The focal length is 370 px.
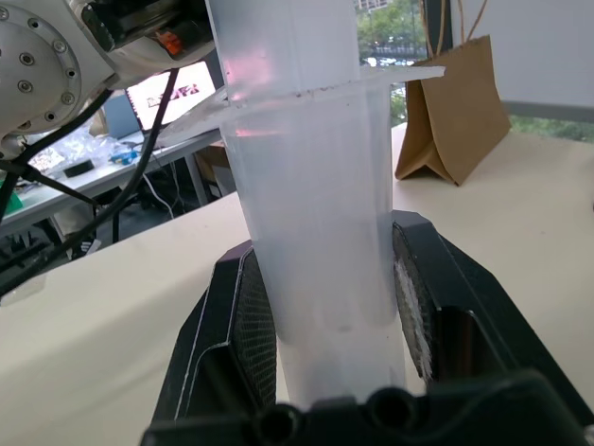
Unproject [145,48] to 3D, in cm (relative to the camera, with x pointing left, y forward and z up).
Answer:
(7.1, 17.1, 8.1)

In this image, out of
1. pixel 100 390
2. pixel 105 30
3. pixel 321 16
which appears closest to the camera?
pixel 321 16

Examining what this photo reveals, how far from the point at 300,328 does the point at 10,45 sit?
0.176m

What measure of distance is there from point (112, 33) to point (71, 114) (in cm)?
10.1

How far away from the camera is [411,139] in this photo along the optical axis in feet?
1.507

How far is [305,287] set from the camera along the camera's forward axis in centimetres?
8.1

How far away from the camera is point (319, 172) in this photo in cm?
7.3

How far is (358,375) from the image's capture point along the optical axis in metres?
0.090

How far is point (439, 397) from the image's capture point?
57mm

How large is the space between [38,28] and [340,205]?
6.61 inches

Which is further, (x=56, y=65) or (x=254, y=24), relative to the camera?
(x=56, y=65)

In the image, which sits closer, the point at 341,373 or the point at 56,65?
the point at 341,373

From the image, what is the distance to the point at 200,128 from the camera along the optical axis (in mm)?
74

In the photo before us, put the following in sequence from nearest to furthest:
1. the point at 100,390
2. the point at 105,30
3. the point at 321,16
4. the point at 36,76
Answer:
1. the point at 321,16
2. the point at 105,30
3. the point at 36,76
4. the point at 100,390

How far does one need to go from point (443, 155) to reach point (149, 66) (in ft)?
1.233

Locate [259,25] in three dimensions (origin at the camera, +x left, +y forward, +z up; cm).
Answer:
(0.7, 7.0, 3.7)

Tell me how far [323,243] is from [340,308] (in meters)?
0.016

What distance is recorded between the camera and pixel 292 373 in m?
0.093

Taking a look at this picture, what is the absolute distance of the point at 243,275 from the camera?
7.6 centimetres

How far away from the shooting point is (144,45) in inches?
6.66

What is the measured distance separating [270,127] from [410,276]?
1.57 inches

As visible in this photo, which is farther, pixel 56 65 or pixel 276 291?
pixel 56 65

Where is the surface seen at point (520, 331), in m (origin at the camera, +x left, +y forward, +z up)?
(-0.039, 0.065, -0.019)
